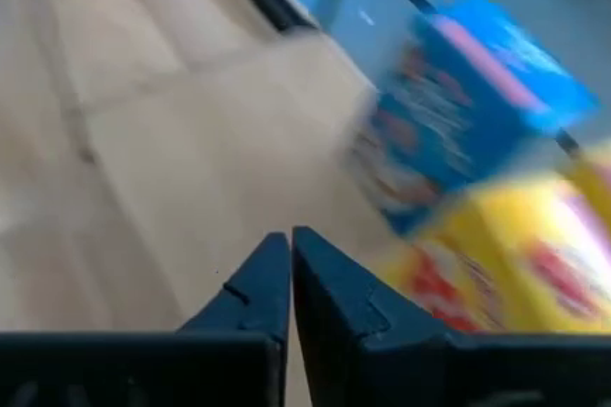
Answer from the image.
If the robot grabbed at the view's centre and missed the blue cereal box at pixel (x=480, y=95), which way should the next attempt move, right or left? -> right
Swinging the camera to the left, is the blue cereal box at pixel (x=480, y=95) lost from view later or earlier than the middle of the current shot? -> earlier
